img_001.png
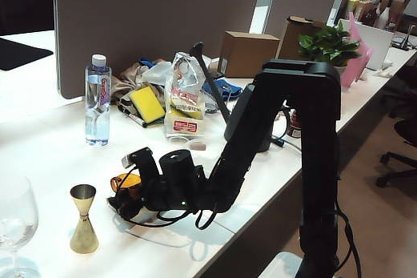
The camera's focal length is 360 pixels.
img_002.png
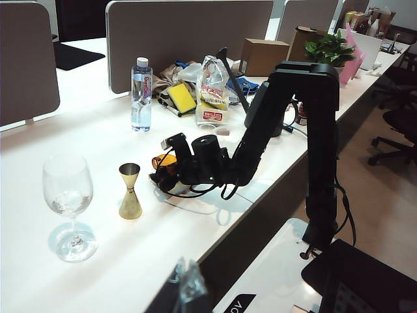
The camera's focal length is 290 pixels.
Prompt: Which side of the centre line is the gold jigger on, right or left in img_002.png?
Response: left

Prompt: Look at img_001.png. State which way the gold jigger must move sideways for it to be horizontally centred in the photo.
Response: right

